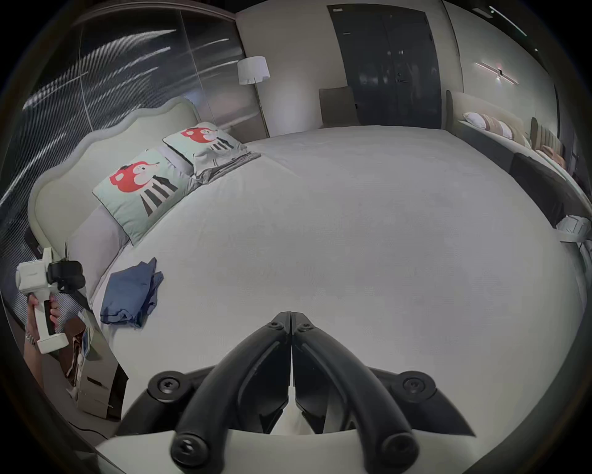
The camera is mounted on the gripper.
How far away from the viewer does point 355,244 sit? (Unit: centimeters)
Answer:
27.5 cm
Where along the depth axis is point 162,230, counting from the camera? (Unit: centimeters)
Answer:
49.9 cm
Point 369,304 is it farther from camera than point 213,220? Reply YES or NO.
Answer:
NO
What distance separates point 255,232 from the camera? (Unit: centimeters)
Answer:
35.6 cm
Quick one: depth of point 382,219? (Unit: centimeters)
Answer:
30.0 cm
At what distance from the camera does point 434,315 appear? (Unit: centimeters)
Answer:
15.9 cm
